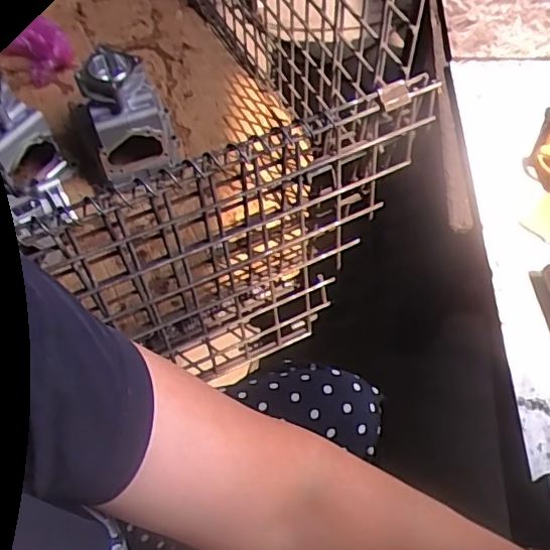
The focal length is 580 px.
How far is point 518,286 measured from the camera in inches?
22.63

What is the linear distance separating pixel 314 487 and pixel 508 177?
18.11 inches

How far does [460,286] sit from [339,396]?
1.516 ft

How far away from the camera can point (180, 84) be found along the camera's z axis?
1176 mm

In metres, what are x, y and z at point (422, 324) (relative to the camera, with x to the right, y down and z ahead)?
(0.255, 0.086, 1.001)

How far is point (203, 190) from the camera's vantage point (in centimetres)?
64.8

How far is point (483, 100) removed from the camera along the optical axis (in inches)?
28.54

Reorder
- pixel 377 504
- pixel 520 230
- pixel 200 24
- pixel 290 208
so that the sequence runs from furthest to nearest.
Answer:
1. pixel 200 24
2. pixel 290 208
3. pixel 520 230
4. pixel 377 504

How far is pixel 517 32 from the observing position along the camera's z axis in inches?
31.58

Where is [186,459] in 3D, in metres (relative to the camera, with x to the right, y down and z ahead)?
(-0.042, 0.087, 0.275)

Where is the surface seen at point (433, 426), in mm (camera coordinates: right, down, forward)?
(299, 286, 1095)

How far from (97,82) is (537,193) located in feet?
2.228

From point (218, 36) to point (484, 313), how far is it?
30.74 inches

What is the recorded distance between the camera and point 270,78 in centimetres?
111.4

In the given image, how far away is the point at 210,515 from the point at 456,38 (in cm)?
73.4

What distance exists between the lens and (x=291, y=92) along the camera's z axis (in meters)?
1.044

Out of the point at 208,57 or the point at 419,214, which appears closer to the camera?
the point at 419,214

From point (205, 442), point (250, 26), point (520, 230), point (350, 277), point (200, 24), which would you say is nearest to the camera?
point (205, 442)

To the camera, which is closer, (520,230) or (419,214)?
(520,230)

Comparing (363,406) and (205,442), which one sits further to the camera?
(363,406)

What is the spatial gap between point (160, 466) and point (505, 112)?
62.8 cm

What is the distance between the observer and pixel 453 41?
797 mm

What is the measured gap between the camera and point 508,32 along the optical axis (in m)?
0.798
